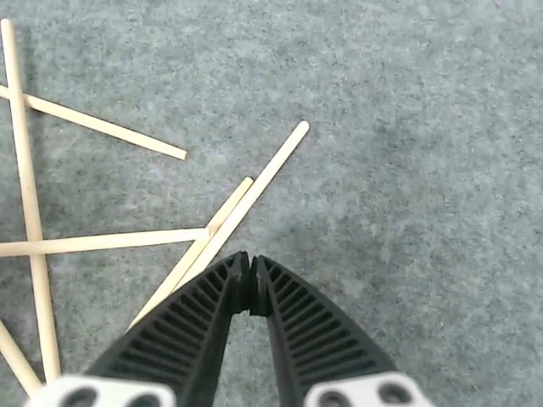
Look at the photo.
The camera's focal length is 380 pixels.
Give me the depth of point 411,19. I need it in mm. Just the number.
217
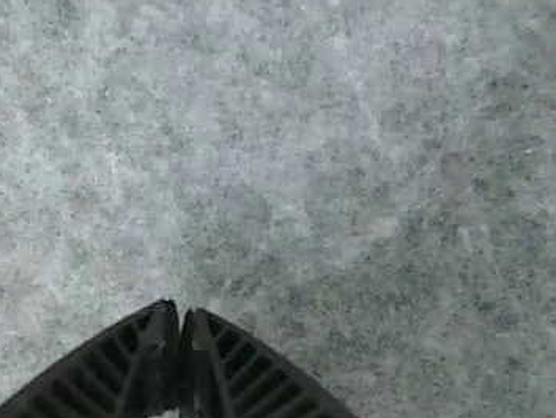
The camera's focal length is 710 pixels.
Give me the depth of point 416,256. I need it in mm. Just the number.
140
